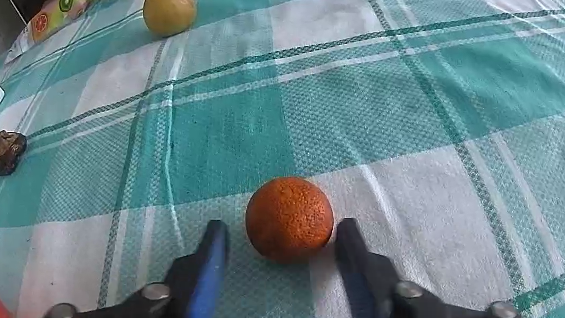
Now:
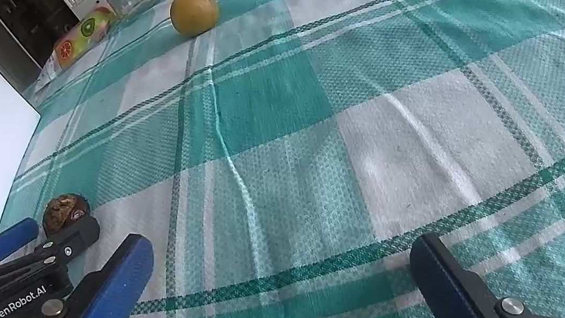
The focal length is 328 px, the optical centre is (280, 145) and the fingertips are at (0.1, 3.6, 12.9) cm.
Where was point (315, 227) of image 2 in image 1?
out of view
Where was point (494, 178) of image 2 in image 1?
[464, 298]
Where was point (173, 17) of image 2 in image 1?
[145, 11]
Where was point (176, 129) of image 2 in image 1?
[125, 154]
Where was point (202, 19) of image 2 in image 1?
[176, 19]
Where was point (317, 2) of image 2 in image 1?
[305, 22]
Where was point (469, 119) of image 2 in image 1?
[452, 217]
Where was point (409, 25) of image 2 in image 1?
[405, 75]
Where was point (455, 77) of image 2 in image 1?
[447, 156]
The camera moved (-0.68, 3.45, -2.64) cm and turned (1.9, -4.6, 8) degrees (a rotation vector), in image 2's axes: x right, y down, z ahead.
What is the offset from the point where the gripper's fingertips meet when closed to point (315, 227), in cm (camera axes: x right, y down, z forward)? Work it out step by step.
Match in image 1: out of view, so can't triangulate
Depth by eye ≈ 13.4 cm
Right of the camera = (x - centre x) * depth / focal length = (315 - 280) * 13.4 / 328 = 1.4 cm
Down from the camera = (y - centre y) * depth / focal length = (227 - 145) * 13.4 / 328 = 3.3 cm
Offset = (right, down, depth) - fingertips = (1.4, 3.3, 13.4) - (0.1, 3.6, 12.9) = (1.3, -0.3, 0.5) cm
Between the fingers? maybe
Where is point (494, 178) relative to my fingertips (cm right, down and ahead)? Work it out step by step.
Match in image 1: (464, 298)
Lens distortion: too large to triangulate
Depth by eye ≈ 11.4 cm
Right of the camera ≈ 8.9 cm
Down from the camera ≈ 1.4 cm
Offset = (right, down, depth) - fingertips = (8.9, 1.4, 11.4) - (0.1, 3.6, 12.9) = (8.8, -2.2, -1.5) cm
Between the fingers? no
